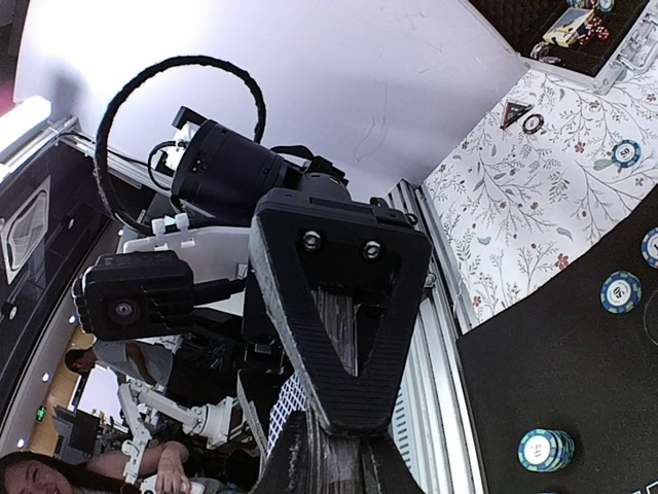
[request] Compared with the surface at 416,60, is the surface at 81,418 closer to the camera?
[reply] no
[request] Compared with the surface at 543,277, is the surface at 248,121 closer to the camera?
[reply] no
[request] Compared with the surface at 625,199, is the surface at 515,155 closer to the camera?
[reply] no
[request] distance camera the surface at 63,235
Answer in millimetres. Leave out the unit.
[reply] 3860
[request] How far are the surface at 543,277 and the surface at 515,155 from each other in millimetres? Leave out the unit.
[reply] 214
